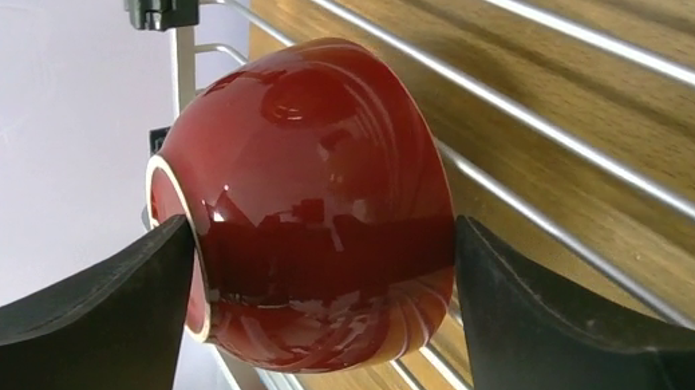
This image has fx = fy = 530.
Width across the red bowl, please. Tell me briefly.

Somewhere near 2.6 inches.

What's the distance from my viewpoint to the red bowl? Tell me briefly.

5.0 inches from the camera.

